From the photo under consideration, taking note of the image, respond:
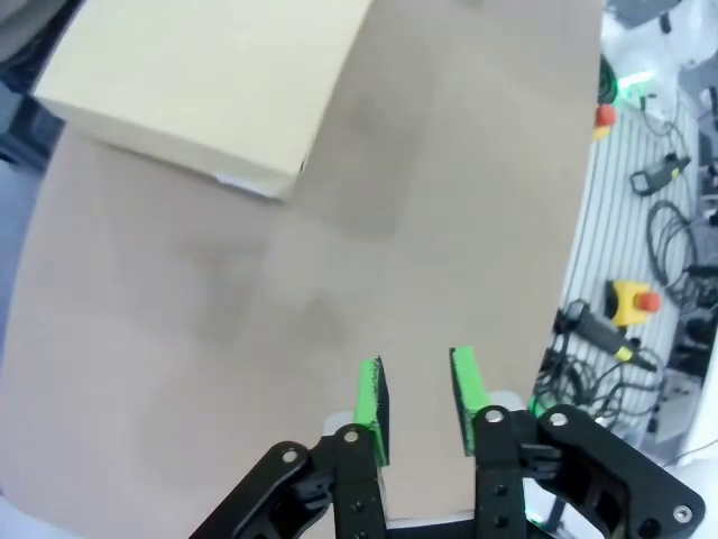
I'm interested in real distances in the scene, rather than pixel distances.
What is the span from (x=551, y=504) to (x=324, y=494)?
560 mm

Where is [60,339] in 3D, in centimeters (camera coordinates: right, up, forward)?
(-30.3, -6.3, 32.6)

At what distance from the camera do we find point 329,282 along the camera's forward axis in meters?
0.396

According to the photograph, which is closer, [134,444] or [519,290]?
[134,444]

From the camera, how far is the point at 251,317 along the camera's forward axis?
0.378 meters

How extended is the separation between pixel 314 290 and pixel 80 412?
0.924 feet

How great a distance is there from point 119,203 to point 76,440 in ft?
0.828

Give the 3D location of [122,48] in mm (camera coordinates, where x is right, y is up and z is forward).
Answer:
(-170, 162, 222)

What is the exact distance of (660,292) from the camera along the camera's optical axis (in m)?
0.707

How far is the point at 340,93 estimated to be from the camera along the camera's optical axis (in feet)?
1.288

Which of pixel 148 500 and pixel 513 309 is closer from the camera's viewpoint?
pixel 148 500

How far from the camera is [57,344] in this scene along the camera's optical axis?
325 millimetres

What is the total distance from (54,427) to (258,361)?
247 millimetres

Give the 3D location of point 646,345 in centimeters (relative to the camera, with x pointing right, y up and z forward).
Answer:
(59.6, -14.4, 70.1)

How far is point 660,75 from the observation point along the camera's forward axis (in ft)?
1.853

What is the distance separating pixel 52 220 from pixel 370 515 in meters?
0.410

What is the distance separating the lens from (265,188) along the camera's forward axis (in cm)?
31.8

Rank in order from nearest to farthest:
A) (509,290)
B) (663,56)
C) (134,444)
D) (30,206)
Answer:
(134,444)
(509,290)
(663,56)
(30,206)

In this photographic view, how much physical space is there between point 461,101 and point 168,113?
0.323m

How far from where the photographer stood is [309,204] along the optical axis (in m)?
0.388

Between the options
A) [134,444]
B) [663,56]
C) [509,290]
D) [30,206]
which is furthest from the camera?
[30,206]

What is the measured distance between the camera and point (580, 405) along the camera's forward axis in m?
0.581

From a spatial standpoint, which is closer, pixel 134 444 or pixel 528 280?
pixel 134 444
